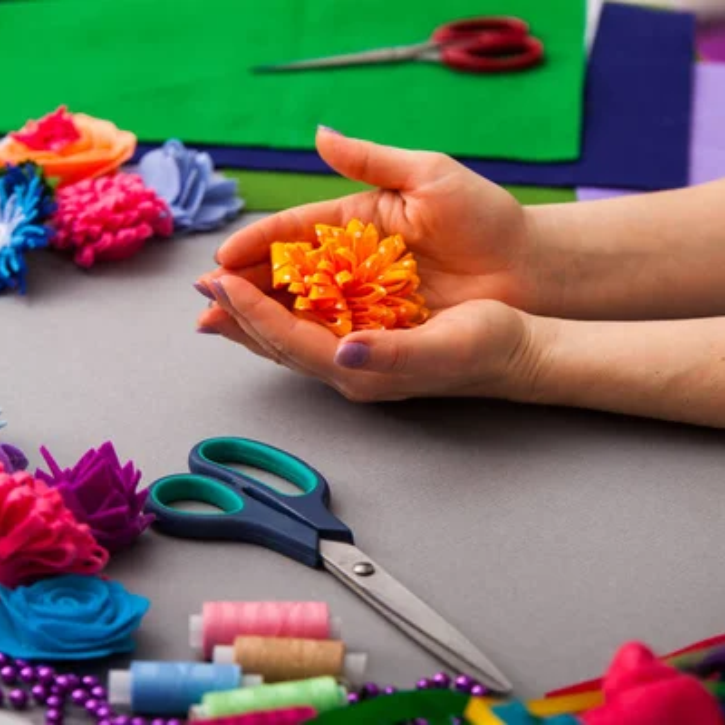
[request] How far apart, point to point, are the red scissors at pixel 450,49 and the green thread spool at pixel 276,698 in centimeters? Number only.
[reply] 65.7
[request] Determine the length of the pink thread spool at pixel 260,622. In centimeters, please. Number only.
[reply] 6.1
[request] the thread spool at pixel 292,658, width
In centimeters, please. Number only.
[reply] 1.6
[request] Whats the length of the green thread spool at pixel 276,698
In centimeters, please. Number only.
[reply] 5.8
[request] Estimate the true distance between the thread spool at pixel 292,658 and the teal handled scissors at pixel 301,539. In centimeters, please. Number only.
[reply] 7.7
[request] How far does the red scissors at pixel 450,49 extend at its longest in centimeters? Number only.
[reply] 19.6
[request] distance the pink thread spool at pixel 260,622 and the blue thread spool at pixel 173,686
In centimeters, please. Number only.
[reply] 4.8
